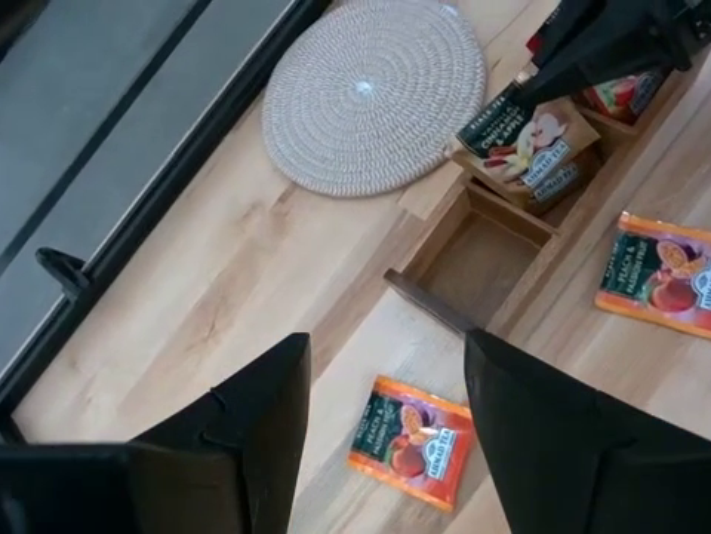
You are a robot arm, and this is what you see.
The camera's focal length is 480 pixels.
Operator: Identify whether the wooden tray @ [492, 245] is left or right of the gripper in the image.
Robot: Right.
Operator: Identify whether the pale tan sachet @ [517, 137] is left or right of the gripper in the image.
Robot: Right.
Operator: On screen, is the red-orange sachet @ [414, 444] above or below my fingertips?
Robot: Below.
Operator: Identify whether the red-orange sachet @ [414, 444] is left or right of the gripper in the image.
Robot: Right.
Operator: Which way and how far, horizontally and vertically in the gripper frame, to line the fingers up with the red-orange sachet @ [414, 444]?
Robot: Right by 3.4 centimetres and down by 16.0 centimetres.
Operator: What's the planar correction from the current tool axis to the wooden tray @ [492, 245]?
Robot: Right by 9.1 centimetres and down by 4.2 centimetres.
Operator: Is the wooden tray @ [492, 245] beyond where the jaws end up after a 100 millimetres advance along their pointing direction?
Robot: Yes.
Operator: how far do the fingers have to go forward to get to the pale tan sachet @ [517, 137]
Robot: Approx. 20.0 centimetres.
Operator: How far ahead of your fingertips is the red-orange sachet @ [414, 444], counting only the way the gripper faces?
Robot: Approx. 16.2 centimetres.
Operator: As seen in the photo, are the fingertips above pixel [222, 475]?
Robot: Yes.
